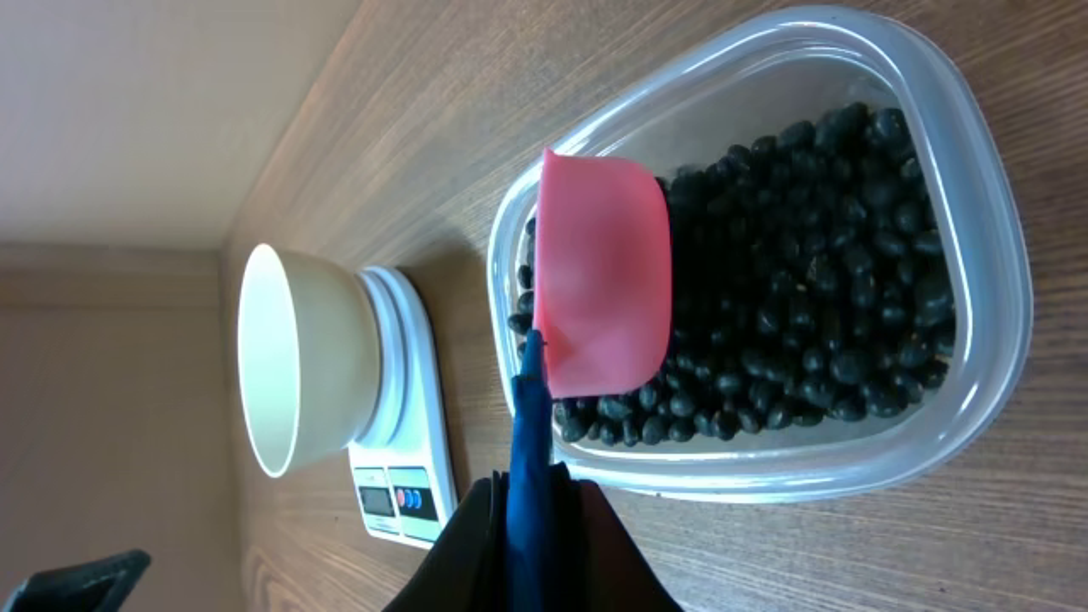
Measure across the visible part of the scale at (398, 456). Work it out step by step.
Physical span ≈ 21.3 cm
Edge pixels: (372, 267), (412, 544)
Apparent span = sqrt((412 - 372)^2 + (544 - 267)^2) = 280 px
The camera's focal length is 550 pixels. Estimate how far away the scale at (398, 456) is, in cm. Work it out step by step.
Distance = focal length * physical span / apparent span = 550 * 21.3 / 280 = 41.8 cm
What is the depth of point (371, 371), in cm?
37.8
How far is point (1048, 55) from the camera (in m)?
0.148
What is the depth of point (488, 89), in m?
0.350
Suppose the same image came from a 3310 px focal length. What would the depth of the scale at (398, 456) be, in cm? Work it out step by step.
Distance = focal length * physical span / apparent span = 3310 * 21.3 / 280 = 251.8 cm
